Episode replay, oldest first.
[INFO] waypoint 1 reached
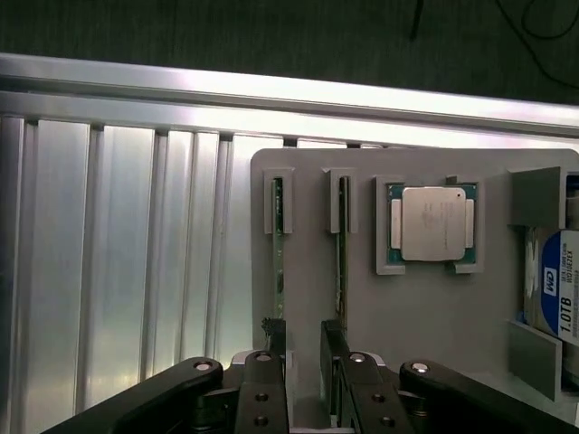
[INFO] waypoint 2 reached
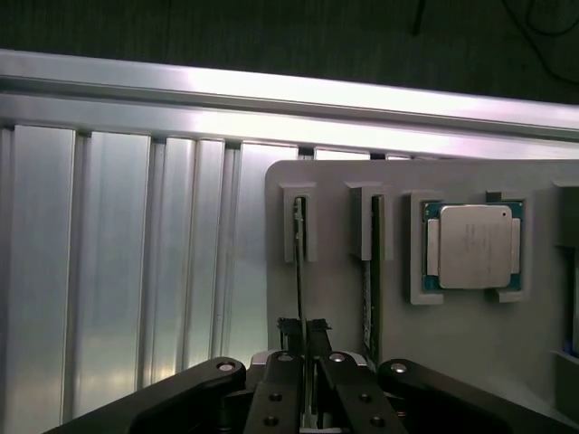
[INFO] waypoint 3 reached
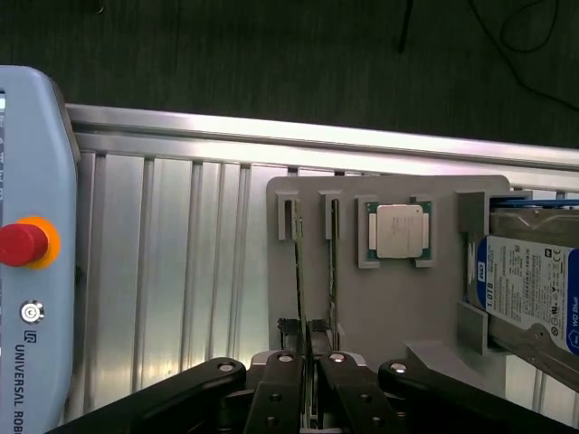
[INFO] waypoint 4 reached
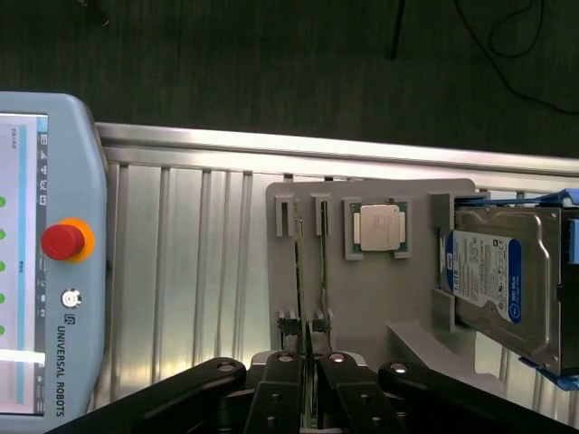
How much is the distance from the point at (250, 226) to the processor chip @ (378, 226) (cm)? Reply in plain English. 12.2 centimetres
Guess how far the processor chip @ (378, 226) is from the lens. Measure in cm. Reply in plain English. Around 33.3 centimetres.
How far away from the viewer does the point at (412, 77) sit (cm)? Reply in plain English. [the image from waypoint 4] Around 120.9 centimetres.
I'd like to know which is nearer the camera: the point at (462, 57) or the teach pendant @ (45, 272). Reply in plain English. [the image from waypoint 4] Pretty sure it's the teach pendant @ (45, 272).
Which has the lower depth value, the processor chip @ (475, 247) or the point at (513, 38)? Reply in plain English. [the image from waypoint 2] The processor chip @ (475, 247) is closer.
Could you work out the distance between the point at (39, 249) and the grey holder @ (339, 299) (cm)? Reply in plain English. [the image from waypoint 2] It comes to 16.3 centimetres.
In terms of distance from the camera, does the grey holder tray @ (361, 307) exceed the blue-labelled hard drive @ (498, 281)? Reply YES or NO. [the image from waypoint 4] YES
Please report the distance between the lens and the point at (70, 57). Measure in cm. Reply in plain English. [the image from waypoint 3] I'd say 108.0 centimetres.
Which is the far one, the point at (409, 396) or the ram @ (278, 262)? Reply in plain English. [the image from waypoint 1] The ram @ (278, 262) is further.
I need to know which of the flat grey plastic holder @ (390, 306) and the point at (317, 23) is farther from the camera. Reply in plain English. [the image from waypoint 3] The farther one is the point at (317, 23).
